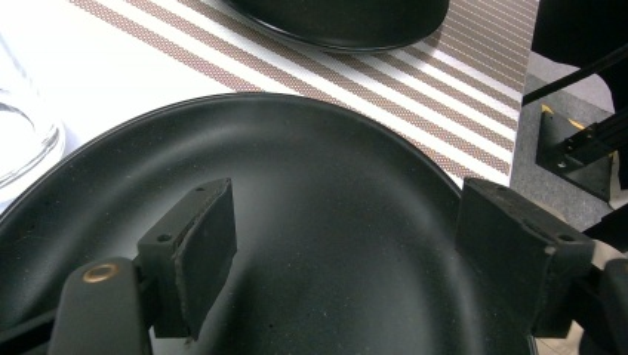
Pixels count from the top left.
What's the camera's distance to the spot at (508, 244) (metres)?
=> That's 0.077 m.
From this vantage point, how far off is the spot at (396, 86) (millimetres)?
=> It's about 238 mm away.
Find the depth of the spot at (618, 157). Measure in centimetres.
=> 131.8 cm or so.
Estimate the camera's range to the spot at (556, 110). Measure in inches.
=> 54.7 in from the camera.
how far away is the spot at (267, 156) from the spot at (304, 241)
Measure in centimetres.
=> They're about 4.7 cm apart.
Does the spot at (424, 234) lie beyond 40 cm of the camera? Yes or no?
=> No
